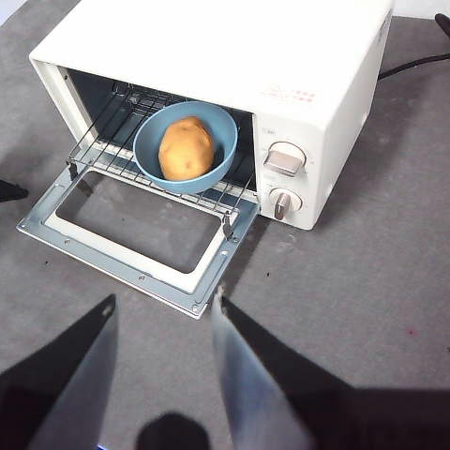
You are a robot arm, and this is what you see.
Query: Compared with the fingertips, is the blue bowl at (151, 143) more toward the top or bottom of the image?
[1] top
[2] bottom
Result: 1
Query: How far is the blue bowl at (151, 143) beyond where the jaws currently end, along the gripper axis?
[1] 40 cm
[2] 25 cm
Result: 1
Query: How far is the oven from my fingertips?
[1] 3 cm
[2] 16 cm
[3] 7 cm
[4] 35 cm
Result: 4
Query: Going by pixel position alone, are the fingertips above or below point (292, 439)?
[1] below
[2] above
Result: 2
